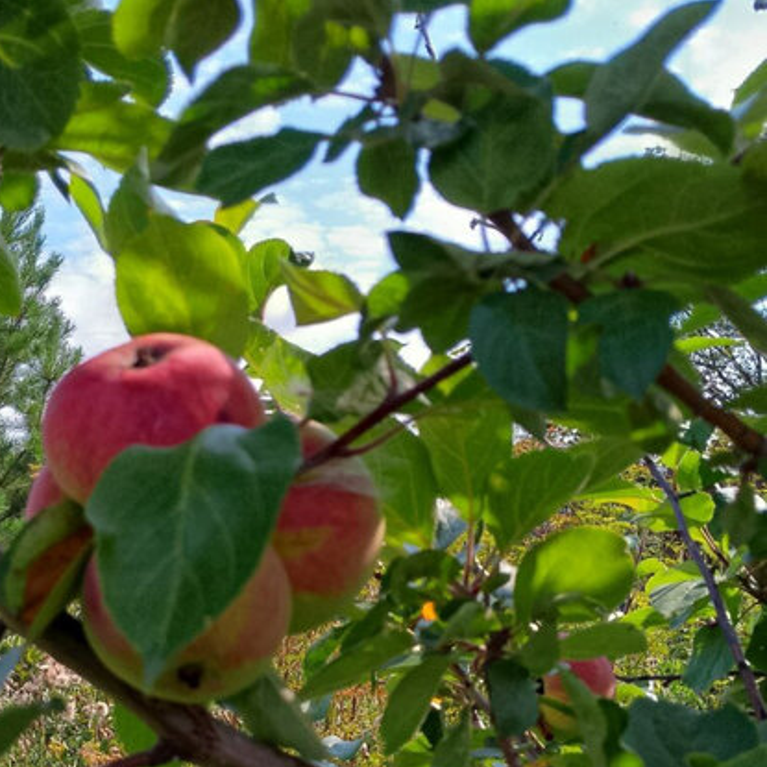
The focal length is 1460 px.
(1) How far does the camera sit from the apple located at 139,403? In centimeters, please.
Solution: 47.0 centimeters.
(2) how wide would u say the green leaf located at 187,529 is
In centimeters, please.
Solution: 4.8 centimeters.
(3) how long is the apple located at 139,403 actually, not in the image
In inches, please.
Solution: 2.7 inches.
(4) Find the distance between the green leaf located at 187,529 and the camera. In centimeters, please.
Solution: 39.5 centimeters.
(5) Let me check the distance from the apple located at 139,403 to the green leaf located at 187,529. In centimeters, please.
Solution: 8.9 centimeters.
